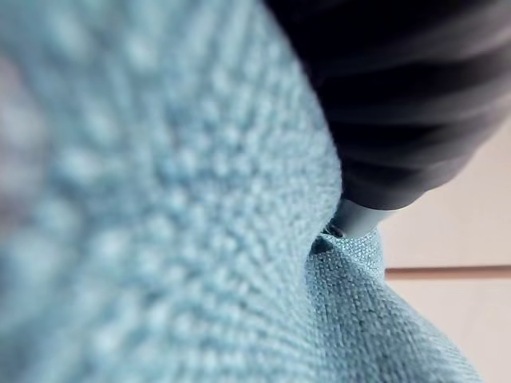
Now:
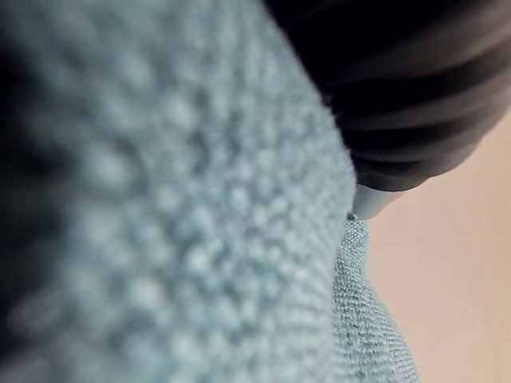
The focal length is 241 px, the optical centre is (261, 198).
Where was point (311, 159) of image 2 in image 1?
moved
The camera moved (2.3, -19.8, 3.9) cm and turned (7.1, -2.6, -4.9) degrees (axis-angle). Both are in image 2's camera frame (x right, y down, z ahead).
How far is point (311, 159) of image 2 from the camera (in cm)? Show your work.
Same point in image 1: it moved, so can't triangulate
Depth by eye ≈ 4.7 cm
